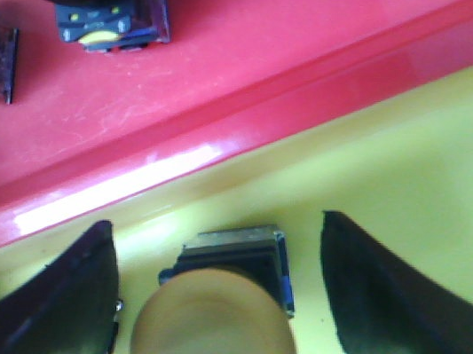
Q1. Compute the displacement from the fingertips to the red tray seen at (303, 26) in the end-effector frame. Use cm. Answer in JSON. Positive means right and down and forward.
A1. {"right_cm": 3, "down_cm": -5, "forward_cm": 8}

